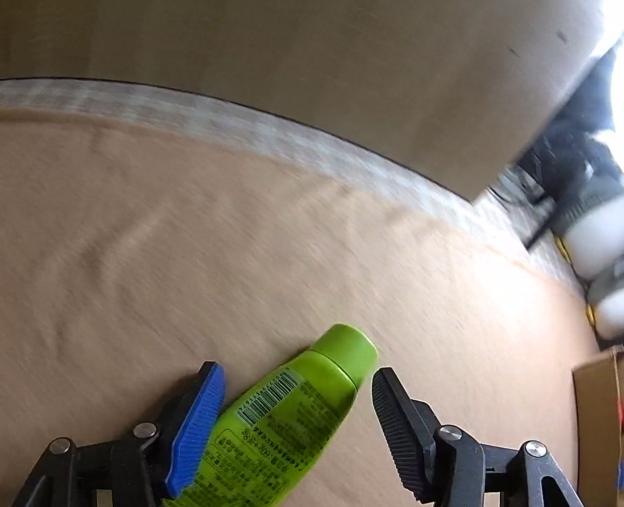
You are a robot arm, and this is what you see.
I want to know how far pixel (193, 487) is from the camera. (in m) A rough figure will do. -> 0.07 meters
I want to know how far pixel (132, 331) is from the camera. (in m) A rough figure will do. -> 0.09 meters
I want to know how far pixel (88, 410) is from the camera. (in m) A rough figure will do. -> 0.07 meters
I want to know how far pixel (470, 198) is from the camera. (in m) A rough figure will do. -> 0.23 meters
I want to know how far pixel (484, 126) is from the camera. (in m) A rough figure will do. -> 0.18 meters
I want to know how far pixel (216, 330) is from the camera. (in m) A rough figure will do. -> 0.11 meters
